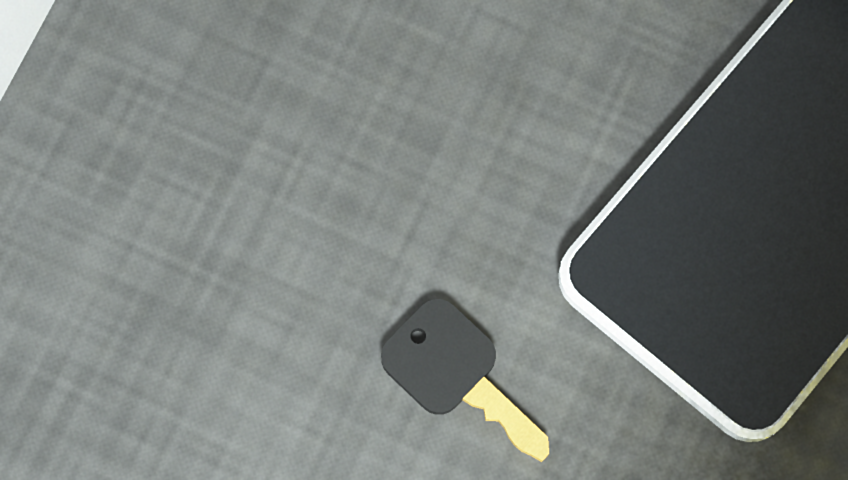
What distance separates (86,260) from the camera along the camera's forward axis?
19.51 inches

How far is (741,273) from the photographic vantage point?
490 mm

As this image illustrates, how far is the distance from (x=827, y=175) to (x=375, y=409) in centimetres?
12.9

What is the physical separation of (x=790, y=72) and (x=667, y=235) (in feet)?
0.179

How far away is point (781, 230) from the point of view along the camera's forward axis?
1.616 ft

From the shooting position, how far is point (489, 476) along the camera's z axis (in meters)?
0.484

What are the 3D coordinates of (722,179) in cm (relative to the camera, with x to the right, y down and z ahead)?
(7.6, -1.5, 49.5)

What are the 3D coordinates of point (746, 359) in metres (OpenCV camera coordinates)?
(0.080, 0.030, 0.484)

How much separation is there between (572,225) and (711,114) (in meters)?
0.045

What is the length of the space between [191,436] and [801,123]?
0.570 ft

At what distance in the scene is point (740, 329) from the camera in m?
0.486

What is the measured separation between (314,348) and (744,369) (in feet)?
0.352

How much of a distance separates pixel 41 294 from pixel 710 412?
6.70 inches

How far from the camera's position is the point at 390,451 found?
1.592 ft

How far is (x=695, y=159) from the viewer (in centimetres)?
49.7

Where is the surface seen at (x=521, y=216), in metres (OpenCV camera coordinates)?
(0.025, -0.006, 0.501)

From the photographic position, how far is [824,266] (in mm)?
490

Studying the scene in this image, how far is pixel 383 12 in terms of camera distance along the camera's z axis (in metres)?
0.513
